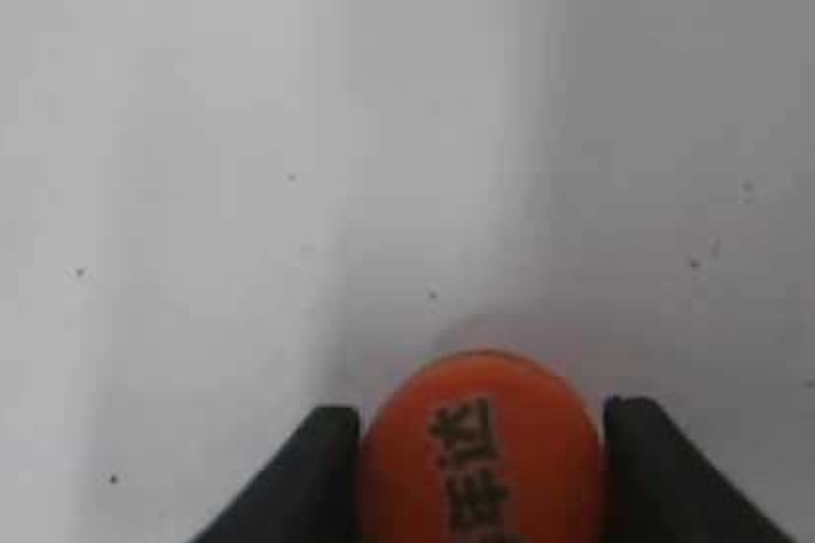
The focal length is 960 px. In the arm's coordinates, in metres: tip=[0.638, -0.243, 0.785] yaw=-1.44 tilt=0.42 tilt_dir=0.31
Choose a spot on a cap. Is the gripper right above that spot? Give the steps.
Cap: at (482, 512)
Going straight down, the gripper lands at: (483, 480)
Offset right in the image ≈ 0.001 m
Offset up in the image ≈ 0.001 m
Image right, in the arm's axes = (cos(yaw), sin(yaw)) = (cos(-1.44), sin(-1.44)) = (0.130, -0.991)
Image up, in the arm's axes = (-sin(yaw), cos(yaw)) = (0.991, 0.130)
Move = offset right × image right + offset up × image up = 0.001 × (0.130, -0.991) + 0.001 × (0.991, 0.130) = (0.001, -0.001) m
Goal = tip + move = (0.638, -0.243) + (0.001, -0.001) = (0.639, -0.244) m
Distance to move = √(0.001² + (-0.001)²) = 0.001 m
Lined up (within 0.02 m)? 0.001 < 0.02, so yes
